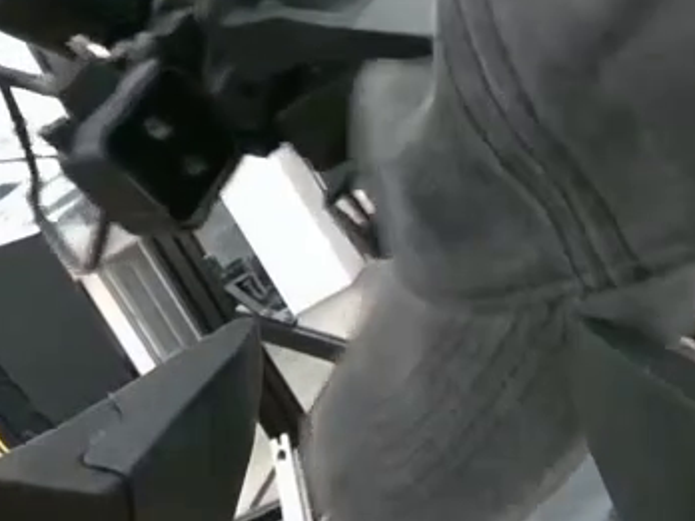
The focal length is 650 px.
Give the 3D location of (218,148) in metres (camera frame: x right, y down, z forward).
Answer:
(-0.046, -0.040, 0.230)

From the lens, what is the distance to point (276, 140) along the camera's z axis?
22.9 cm

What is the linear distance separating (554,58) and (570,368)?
5.0 centimetres

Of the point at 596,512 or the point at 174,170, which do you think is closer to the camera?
the point at 174,170

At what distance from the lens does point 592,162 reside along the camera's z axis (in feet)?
0.327

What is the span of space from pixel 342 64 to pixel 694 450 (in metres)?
0.147

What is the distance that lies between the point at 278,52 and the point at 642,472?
0.148 metres

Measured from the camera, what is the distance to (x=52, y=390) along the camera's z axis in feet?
9.075

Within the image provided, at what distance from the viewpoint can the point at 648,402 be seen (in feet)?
0.268

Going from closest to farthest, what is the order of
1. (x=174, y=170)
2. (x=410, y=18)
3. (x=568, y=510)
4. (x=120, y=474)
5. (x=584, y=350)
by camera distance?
(x=120, y=474) < (x=584, y=350) < (x=410, y=18) < (x=174, y=170) < (x=568, y=510)

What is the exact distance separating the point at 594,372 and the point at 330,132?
13.5 centimetres

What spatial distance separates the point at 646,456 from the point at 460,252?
51 millimetres

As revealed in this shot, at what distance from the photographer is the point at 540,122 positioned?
0.329 feet

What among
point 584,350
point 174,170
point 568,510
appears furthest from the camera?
point 568,510

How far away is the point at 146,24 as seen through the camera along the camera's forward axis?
0.850 ft

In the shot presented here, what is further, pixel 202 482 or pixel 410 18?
pixel 410 18

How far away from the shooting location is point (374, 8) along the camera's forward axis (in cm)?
17.4

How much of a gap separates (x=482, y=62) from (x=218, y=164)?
0.479 feet

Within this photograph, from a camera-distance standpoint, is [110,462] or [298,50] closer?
[110,462]

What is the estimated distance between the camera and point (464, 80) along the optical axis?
0.105 m

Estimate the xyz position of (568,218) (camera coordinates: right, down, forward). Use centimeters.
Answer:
(3.6, -0.7, 10.5)

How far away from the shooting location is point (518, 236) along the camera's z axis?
112mm

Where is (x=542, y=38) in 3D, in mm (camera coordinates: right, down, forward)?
(29, -33, 95)
